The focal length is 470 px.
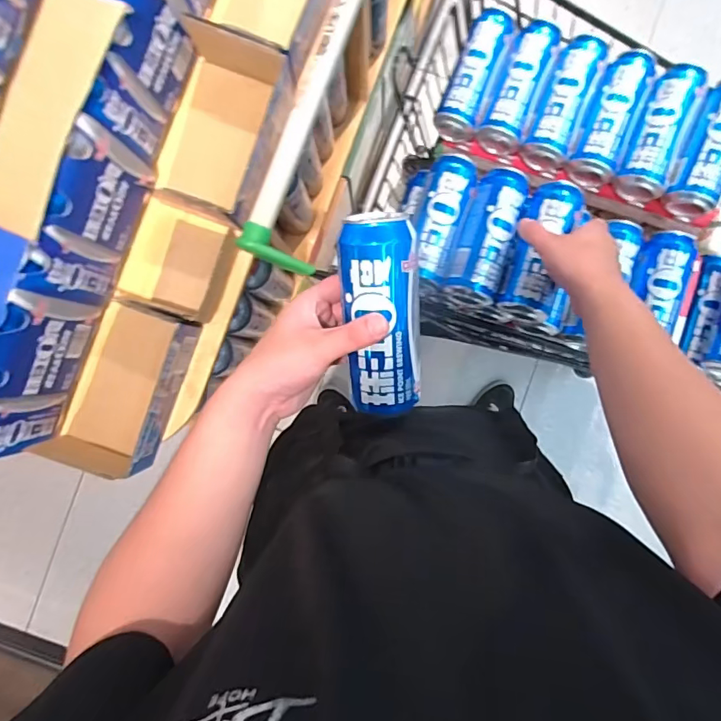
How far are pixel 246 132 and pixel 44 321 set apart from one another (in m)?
0.380

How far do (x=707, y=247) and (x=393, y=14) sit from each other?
0.792m

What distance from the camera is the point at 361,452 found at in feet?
1.300

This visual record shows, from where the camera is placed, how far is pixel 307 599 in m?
0.270

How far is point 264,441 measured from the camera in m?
0.399

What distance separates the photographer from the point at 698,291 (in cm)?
64.9

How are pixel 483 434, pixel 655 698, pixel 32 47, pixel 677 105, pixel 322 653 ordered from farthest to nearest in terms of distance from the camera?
pixel 677 105, pixel 32 47, pixel 483 434, pixel 322 653, pixel 655 698

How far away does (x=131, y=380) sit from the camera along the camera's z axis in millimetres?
672

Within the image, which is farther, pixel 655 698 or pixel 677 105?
pixel 677 105

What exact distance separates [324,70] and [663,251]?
0.471 meters

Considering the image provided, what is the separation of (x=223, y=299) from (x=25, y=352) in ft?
0.775

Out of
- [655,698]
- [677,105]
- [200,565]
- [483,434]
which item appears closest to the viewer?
[655,698]

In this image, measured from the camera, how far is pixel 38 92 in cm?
52.6

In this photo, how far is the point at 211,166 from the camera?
67.2 centimetres

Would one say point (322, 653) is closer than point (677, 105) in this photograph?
Yes

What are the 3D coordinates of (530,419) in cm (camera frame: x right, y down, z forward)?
(51.7, 17.9, 142.5)

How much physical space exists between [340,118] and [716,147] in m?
0.678

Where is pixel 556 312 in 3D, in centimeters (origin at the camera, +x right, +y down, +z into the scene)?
(25.7, -6.2, 61.4)

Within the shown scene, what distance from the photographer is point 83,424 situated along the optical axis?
654mm

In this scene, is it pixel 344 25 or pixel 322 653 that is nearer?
pixel 322 653

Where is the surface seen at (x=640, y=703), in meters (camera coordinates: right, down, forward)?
(0.116, 0.142, 0.194)

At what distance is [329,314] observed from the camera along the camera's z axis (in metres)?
0.422

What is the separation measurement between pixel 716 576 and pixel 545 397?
3.852 feet
